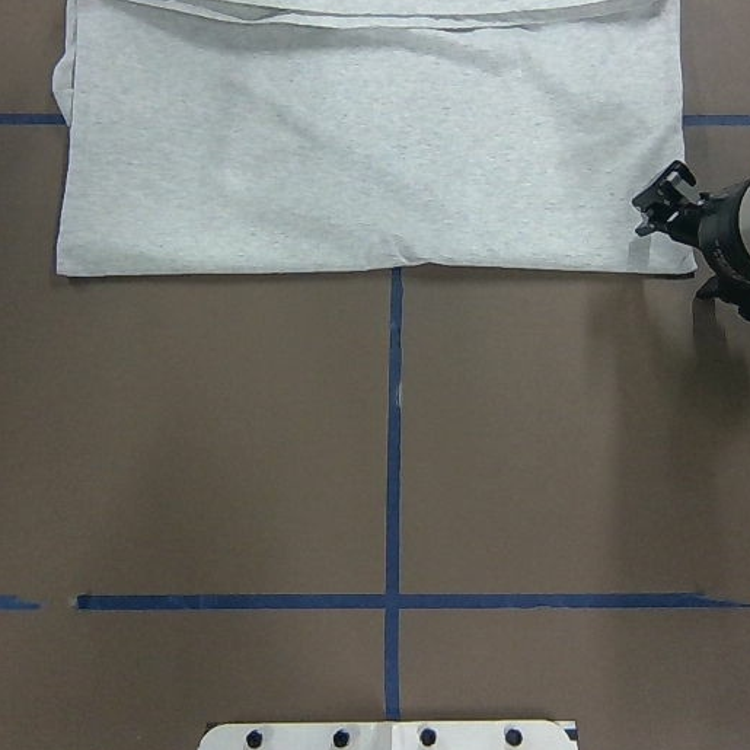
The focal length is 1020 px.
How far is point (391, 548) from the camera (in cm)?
76.8
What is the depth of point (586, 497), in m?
0.79
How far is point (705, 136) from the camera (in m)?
0.90
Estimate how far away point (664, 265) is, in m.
0.85
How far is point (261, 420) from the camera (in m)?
0.80
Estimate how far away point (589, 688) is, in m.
0.74
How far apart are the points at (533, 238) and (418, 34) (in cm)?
22.0
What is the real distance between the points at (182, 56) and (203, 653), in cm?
49.6
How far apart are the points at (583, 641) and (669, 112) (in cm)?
43.4
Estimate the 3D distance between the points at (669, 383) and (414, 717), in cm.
31.8
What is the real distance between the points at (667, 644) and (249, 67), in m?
0.58
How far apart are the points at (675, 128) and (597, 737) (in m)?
0.48
